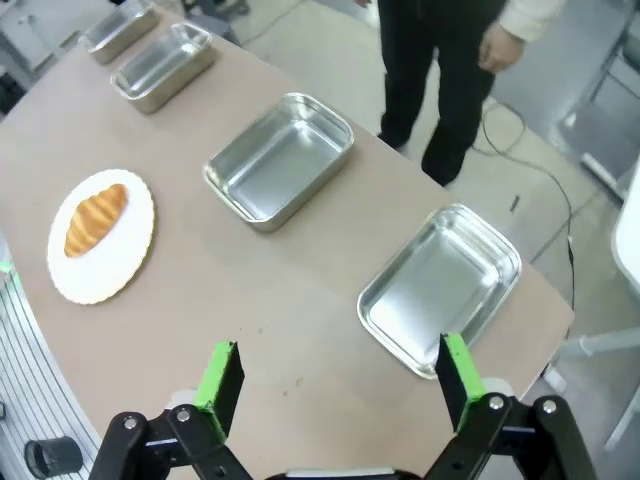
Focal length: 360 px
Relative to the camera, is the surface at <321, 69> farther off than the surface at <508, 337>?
Yes.
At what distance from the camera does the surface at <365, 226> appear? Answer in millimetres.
Approx. 463 millimetres.
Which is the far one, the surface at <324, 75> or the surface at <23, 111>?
The surface at <324, 75>.
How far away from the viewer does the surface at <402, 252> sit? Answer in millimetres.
Approx. 399 millimetres.
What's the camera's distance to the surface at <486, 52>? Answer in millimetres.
Approx. 658 millimetres.
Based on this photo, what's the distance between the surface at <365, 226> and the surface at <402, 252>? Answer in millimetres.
Approx. 80 millimetres.
